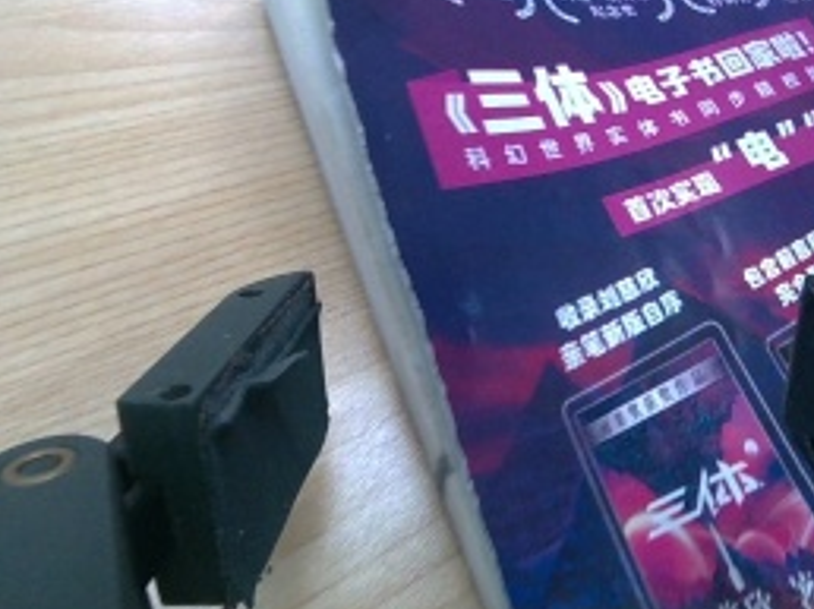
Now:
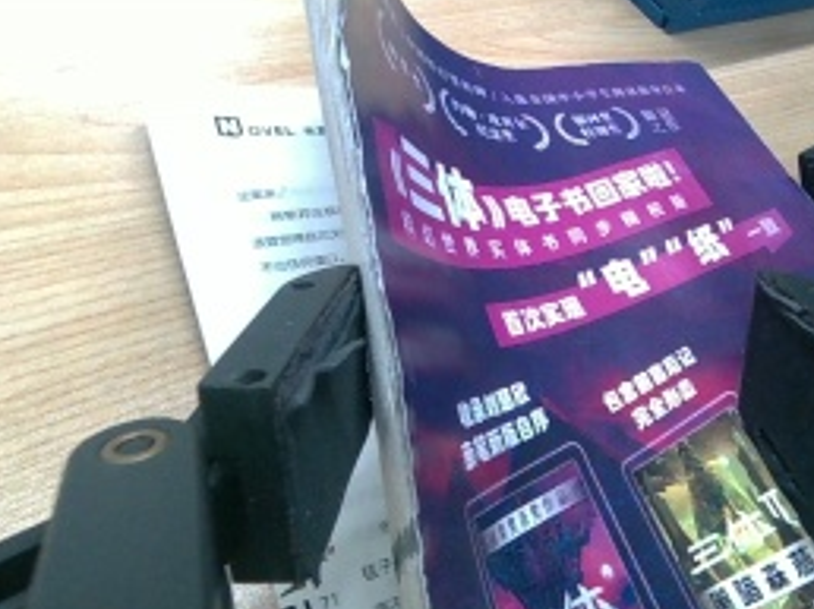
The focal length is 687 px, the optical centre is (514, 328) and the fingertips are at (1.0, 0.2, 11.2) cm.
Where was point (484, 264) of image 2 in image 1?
[600, 156]
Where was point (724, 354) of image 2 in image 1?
out of view
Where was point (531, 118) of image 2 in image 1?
out of view
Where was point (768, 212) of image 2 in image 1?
out of view
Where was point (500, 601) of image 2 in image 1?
[612, 484]
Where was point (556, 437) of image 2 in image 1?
[692, 316]
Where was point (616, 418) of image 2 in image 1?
[758, 294]
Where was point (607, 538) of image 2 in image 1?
[751, 414]
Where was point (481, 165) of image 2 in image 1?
[596, 51]
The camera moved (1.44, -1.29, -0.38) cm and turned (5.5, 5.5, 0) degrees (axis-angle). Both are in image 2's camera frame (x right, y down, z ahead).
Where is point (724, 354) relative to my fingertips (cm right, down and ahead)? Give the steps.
Match in image 1: out of view, so can't triangulate
Estimated depth ≈ 17.0 cm
Right of the camera = (x − centre x) × depth / focal length = (724 − 514) × 17.0 / 687 = 5.2 cm
Down from the camera = (y − centre y) × depth / focal length = (354 − 328) × 17.0 / 687 = 0.6 cm
Offset = (right, down, depth) − fingertips = (5.2, 0.6, 17.0) − (1.0, 0.2, 11.2) = (4.2, 0.4, 5.8) cm
Would closing now pinch that exact spot? no
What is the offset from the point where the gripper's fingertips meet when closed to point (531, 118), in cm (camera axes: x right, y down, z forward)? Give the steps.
Match in image 1: out of view, so can't triangulate
Estimated depth ≈ 19.9 cm
Right of the camera = (x − centre x) × depth / focal length = (531 − 514) × 19.9 / 687 = 0.5 cm
Down from the camera = (y − centre y) × depth / focal length = (118 − 328) × 19.9 / 687 = -6.1 cm
Offset = (right, down, depth) − fingertips = (0.5, -6.1, 19.9) − (1.0, 0.2, 11.2) = (-0.5, -6.3, 8.7) cm
Would closing now pinch that exact spot? no
